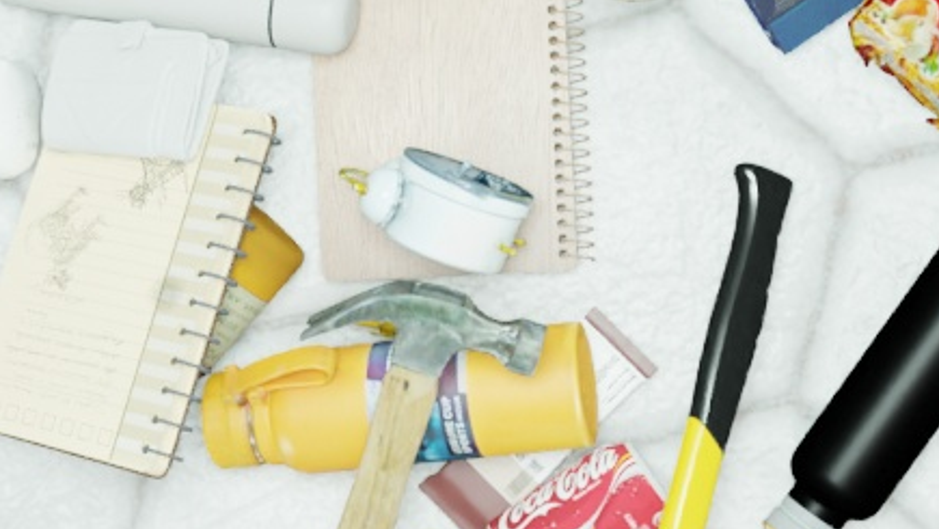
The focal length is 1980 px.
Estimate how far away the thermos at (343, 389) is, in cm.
118.8
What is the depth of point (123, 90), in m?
1.175
